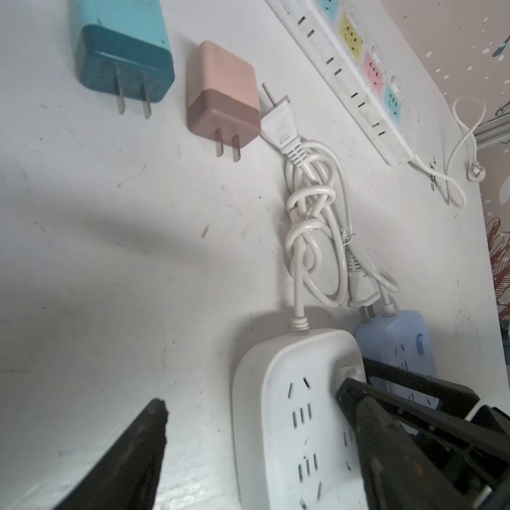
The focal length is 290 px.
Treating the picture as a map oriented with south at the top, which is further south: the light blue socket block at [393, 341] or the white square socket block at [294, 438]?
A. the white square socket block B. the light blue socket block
B.
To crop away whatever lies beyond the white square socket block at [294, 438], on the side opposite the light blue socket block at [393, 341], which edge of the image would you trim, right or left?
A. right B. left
B.
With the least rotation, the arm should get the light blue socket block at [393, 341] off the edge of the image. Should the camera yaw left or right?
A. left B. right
A.
